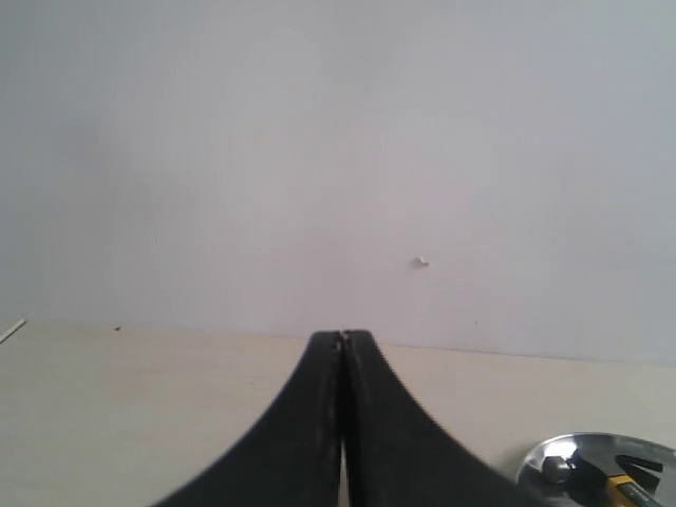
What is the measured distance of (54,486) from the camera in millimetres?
435

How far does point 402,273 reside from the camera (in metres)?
0.664

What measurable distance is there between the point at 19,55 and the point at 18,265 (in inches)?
10.25

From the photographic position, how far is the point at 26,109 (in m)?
0.595

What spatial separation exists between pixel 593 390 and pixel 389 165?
1.213 feet

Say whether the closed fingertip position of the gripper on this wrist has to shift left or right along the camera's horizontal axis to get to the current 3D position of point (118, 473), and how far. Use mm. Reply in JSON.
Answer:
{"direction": "left", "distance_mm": 189}

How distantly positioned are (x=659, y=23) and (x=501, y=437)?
463mm

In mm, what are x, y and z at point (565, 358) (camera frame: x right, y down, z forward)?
(310, 173, 707)

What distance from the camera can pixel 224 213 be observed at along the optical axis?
2.092 feet

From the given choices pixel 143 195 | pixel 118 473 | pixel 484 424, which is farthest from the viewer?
pixel 143 195

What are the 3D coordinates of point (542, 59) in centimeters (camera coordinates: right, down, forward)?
(22.3, -18.4, 56.6)

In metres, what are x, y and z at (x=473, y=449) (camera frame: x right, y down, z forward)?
(0.136, 0.217, 0.518)

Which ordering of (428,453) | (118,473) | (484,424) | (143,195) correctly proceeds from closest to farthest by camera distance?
(428,453), (118,473), (484,424), (143,195)

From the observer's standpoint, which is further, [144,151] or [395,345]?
[395,345]

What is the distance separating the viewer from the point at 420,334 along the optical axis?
2.283ft

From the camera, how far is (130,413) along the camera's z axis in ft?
1.746

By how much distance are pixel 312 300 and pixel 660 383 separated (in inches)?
17.89

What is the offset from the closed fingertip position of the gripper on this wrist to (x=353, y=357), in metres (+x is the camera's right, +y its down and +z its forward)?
(0.002, -0.007, -0.020)

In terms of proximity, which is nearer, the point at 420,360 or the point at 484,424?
the point at 484,424

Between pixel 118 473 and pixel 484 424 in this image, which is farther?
pixel 484 424

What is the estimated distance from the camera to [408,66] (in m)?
0.569

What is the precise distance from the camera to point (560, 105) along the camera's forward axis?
584 millimetres

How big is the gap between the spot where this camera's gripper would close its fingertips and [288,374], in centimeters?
52.2

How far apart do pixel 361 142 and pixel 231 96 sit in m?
0.155

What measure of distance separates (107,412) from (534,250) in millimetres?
518

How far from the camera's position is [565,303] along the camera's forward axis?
67.6cm

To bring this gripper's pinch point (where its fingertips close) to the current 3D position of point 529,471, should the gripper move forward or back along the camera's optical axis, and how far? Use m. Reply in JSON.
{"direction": "forward", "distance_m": 0.364}
